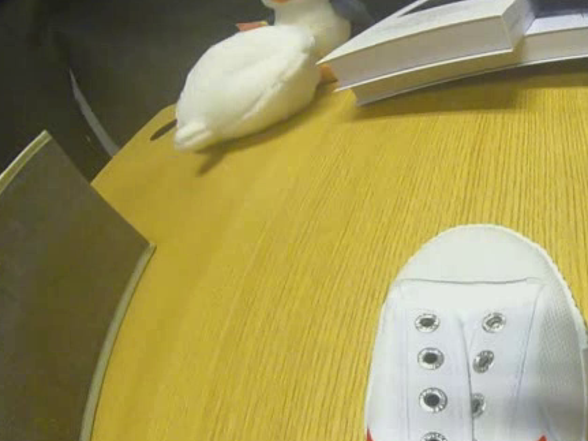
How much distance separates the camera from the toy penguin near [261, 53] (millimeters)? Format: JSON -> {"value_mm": 435}
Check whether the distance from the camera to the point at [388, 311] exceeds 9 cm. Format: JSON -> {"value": true}
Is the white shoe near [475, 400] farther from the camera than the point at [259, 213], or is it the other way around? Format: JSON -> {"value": "point at [259, 213]"}
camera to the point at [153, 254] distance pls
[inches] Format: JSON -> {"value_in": 16.5}
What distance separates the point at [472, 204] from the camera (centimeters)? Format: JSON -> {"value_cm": 25.3}
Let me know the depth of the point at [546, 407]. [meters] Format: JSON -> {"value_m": 0.109}
